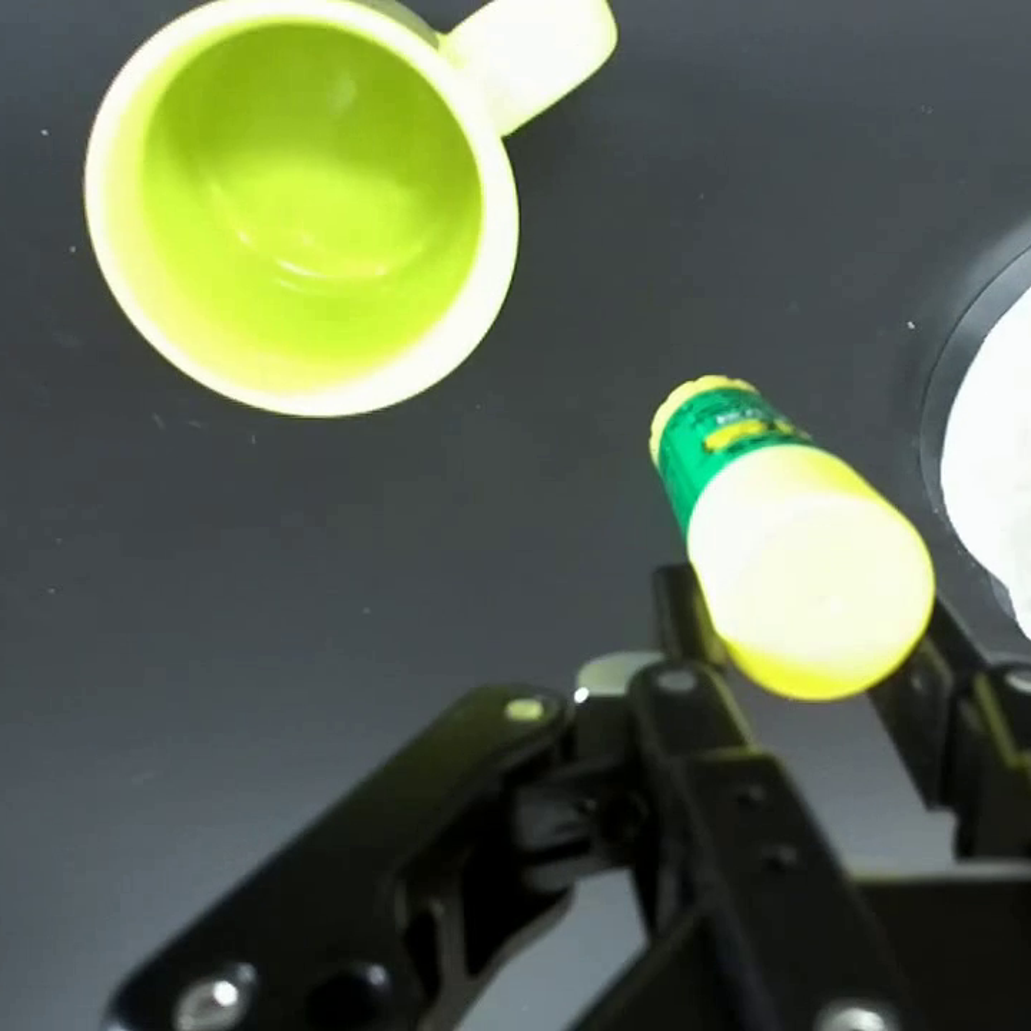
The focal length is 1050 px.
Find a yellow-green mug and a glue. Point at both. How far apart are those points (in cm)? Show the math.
Yellow-green mug: pixel (301, 215), depth ~ 30.4 cm
Glue: pixel (811, 564), depth ~ 14.5 cm
Gap across the image ~ 15.0 cm
Depth gap = 30.4 - 14.5 = 15.9 cm
Distance = sqrt(gap across the image**2 + depth gap**2) = sqrt(15.0**2 + 15.9**2) = 21.9 cm
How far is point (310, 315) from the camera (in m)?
0.288
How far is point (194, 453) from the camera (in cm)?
34.1
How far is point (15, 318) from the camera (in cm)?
31.1
